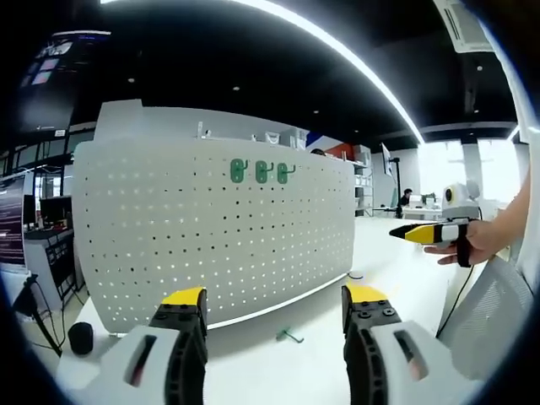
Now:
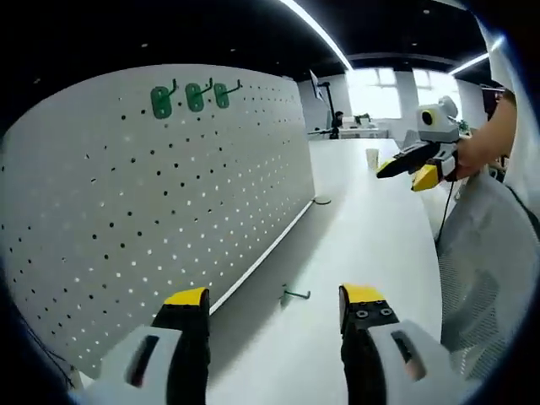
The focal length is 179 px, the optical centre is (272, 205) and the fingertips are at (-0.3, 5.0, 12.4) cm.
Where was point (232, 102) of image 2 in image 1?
[290, 180]
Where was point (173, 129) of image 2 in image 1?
[241, 191]
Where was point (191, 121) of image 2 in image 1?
[255, 189]
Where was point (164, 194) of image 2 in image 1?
[224, 232]
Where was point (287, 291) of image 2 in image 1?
[286, 332]
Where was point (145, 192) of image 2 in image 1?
[206, 226]
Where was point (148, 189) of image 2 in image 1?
[210, 225]
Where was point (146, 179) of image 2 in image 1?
[213, 218]
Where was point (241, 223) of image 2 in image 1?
[274, 272]
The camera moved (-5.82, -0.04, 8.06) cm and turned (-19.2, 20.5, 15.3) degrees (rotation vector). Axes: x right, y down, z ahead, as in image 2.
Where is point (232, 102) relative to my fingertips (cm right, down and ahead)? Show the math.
In image 1: (290, 180)
Lens distortion: too large to triangulate
Depth ≈ 25.0 cm
Right of the camera ≈ -6.5 cm
Down from the camera ≈ -16.7 cm
From the fingertips = (right, down, depth) − fingertips = (-6.5, -16.7, 25.0) − (-0.3, 5.0, 12.4) = (-6.2, -21.7, 12.6) cm
Between the fingers? no
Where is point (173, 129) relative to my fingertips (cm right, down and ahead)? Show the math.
In image 1: (241, 191)
Lens distortion: too large to triangulate
Depth ≈ 17.9 cm
Right of the camera ≈ -12.1 cm
Down from the camera ≈ -9.3 cm
From the fingertips = (right, down, depth) − fingertips = (-12.1, -9.3, 17.9) − (-0.3, 5.0, 12.4) = (-11.8, -14.3, 5.5) cm
Between the fingers? no
